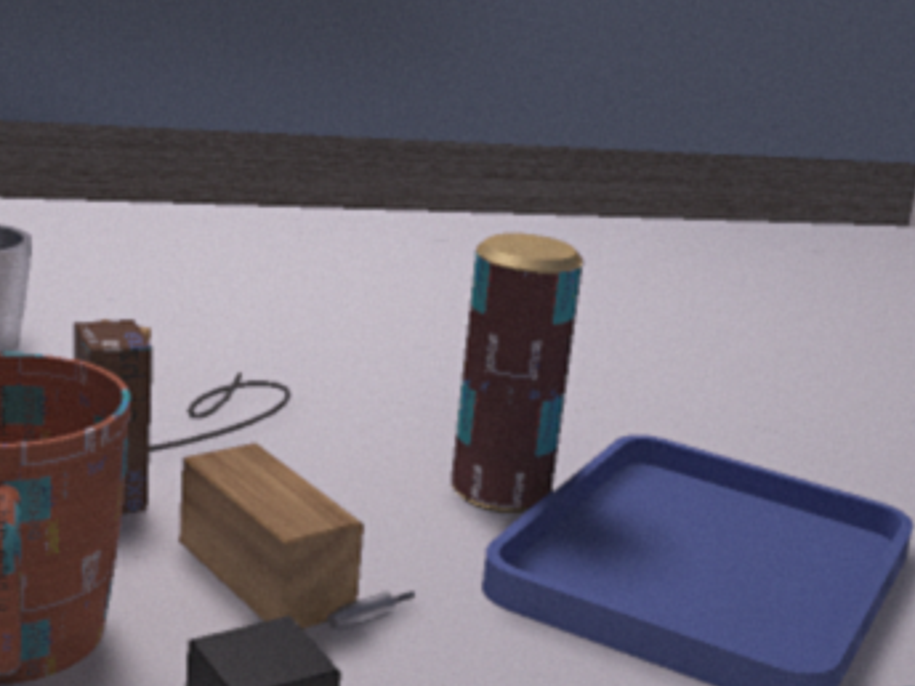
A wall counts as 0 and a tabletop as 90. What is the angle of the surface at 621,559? 90 deg
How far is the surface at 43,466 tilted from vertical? 1 deg
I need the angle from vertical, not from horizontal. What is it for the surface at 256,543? 0 deg
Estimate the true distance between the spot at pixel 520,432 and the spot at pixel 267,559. 6 inches
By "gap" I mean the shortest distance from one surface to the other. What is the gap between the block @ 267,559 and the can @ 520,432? 4 inches
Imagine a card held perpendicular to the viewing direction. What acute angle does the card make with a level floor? 70 deg
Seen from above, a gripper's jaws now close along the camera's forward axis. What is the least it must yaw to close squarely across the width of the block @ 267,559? 53 deg
